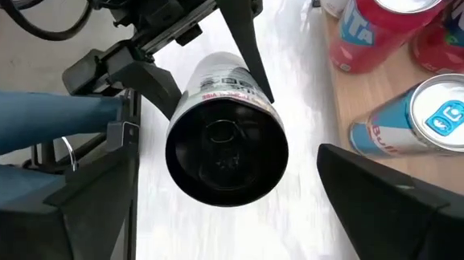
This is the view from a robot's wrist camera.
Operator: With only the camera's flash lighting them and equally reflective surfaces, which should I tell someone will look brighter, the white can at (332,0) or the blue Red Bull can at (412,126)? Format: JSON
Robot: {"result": "the blue Red Bull can"}
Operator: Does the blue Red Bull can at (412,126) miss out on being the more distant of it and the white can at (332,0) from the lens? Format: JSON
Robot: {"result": "yes"}
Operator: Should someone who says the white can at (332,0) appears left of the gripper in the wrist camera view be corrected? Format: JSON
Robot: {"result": "yes"}
